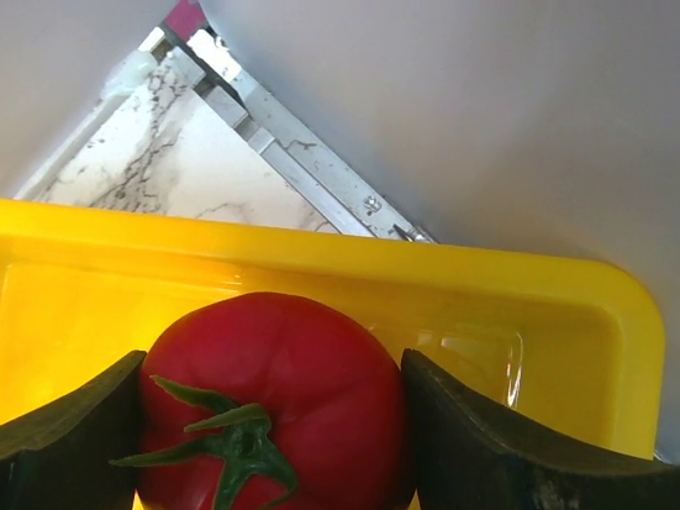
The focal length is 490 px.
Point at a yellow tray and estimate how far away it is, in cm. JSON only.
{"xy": [19, 289], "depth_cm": 20.9}
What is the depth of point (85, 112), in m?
0.223
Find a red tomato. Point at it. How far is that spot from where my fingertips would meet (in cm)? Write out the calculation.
Where the fingertips would meet: pixel (280, 363), depth ≈ 14.9 cm
Red tomato: pixel (285, 352), depth ≈ 11.1 cm
Forward = object depth - fingertip depth = 11.1 - 14.9 = -3.8 cm
Right of the fingertips ≈ 0.3 cm
Down from the fingertips ≈ -0.7 cm
Straight-line distance = sqrt(forward^2 + right^2 + down^2) = sqrt((-3.8)^2 + 0.3^2 + (-0.7)^2) = 3.9 cm
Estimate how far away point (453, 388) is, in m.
0.107
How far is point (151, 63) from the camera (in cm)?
22.3
